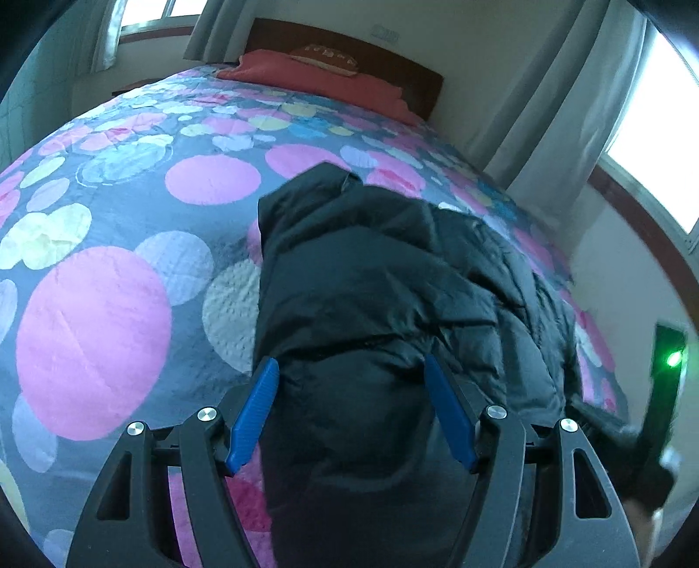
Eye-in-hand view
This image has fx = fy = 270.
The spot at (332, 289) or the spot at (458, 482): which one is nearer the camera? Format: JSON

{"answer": "spot at (458, 482)"}

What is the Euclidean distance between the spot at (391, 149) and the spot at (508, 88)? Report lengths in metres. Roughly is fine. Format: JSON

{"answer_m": 0.62}

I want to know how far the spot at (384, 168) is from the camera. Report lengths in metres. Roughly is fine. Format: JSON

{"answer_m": 0.49}

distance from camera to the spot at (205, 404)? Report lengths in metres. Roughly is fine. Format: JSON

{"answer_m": 0.14}

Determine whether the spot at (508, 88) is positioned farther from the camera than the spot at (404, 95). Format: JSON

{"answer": false}

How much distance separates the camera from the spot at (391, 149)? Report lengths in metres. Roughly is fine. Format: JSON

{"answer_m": 0.62}

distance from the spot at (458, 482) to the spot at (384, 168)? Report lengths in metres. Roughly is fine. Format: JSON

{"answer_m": 0.52}

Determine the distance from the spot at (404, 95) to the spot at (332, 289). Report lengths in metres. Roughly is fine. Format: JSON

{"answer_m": 1.71}

